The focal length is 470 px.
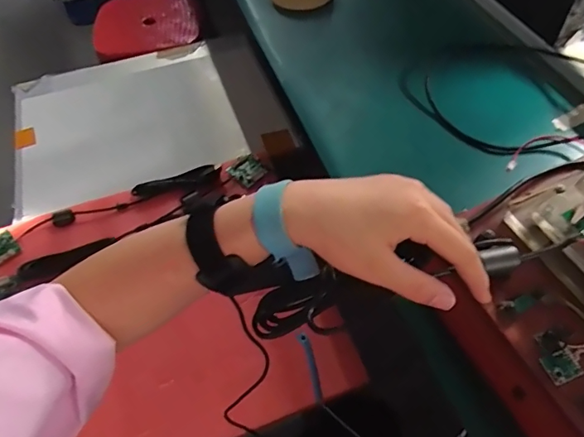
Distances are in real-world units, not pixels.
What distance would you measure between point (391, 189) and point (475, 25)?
17.02 inches

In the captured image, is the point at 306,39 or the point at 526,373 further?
the point at 306,39

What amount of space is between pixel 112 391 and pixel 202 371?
11.2 cm

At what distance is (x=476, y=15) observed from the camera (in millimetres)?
621

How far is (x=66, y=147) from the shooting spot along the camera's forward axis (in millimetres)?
898

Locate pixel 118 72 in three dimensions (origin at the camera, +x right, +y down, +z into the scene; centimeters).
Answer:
(-36.4, -30.9, 97.9)

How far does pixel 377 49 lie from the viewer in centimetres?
59.2

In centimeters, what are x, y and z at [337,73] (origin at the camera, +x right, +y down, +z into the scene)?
(5.8, -18.6, 58.3)

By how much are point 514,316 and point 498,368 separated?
0.133ft

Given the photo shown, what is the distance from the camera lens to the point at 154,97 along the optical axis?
0.895 m

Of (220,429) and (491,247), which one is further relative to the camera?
(220,429)

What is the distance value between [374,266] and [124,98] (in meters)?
0.767

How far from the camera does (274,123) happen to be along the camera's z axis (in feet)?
2.857

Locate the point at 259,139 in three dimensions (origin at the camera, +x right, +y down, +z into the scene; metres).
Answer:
(-0.060, -0.148, 0.862)

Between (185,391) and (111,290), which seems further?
(185,391)

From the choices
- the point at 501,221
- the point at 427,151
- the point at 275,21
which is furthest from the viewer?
the point at 275,21

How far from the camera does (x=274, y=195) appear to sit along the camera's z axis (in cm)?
30.2

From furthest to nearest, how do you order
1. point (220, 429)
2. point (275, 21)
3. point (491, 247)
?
point (275, 21) → point (220, 429) → point (491, 247)

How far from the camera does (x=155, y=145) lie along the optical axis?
853 mm

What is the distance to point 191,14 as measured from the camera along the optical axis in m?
1.143

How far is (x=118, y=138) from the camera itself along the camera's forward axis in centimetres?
89.1

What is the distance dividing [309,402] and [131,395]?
0.224 m

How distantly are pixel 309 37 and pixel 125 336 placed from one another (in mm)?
461
